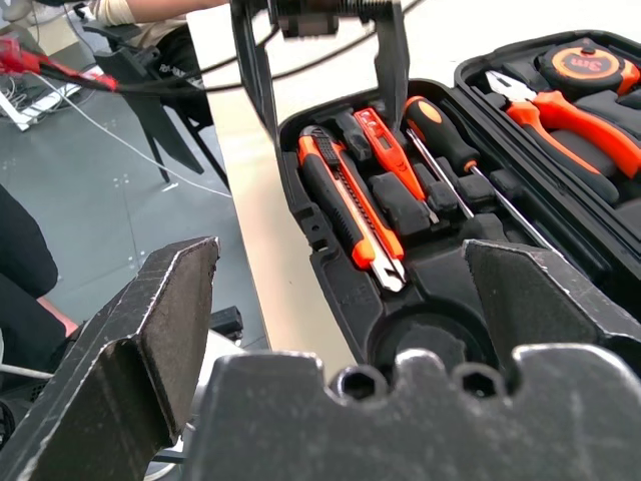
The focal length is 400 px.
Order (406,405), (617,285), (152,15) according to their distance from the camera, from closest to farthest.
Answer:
(406,405) < (617,285) < (152,15)

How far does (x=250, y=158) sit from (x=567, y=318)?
0.298 meters

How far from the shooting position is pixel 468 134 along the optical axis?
0.275 meters

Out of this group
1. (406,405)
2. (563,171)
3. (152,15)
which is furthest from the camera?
(152,15)

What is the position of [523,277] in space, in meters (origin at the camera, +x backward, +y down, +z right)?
(-0.077, 0.008, 0.040)

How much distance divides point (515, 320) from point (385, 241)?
14.8 centimetres

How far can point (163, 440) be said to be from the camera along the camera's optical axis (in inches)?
2.72

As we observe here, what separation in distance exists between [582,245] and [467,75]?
178mm

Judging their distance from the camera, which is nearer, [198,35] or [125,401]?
[125,401]

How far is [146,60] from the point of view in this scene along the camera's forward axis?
97.5cm

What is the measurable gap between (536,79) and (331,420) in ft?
1.106

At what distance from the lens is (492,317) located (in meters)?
0.094

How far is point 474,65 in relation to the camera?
0.323 metres

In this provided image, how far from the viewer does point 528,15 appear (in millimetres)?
416

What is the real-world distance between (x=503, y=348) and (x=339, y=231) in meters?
0.156

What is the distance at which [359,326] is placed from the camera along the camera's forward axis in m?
0.193

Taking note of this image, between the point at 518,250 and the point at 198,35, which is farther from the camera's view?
the point at 198,35

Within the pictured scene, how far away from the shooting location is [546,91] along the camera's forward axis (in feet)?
0.964

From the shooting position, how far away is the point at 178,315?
0.239 ft

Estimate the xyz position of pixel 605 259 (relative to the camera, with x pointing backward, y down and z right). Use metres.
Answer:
(-0.196, 0.011, 0.143)

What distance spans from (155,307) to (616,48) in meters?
0.390

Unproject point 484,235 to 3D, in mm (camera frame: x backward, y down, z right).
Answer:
(-212, 0, 89)

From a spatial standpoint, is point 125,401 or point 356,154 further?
point 356,154
